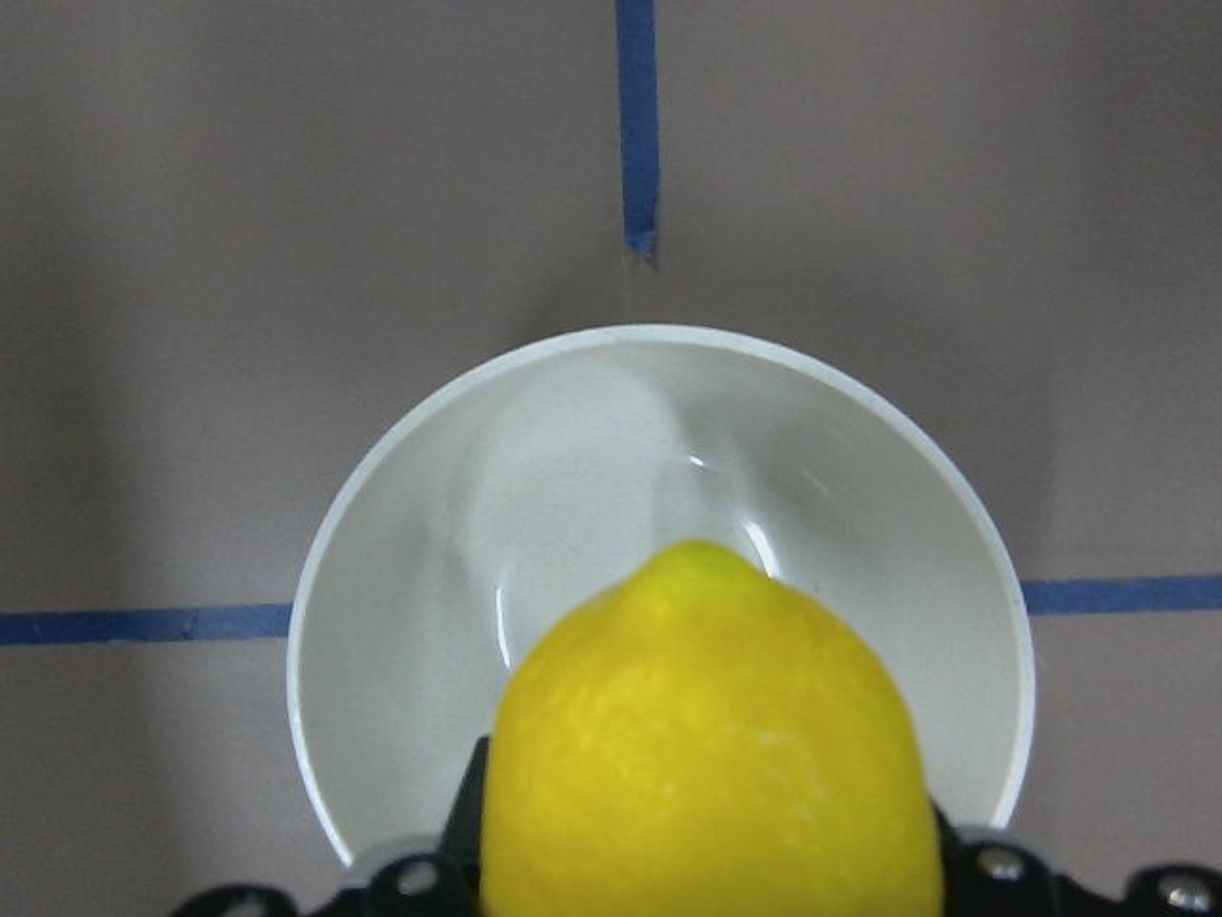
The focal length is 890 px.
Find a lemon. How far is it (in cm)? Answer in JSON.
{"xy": [707, 753], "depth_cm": 9.7}
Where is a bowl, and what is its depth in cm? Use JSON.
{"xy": [587, 449], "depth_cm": 23.6}
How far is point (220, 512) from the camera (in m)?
0.255
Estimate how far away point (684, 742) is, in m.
0.098
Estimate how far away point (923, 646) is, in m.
0.213
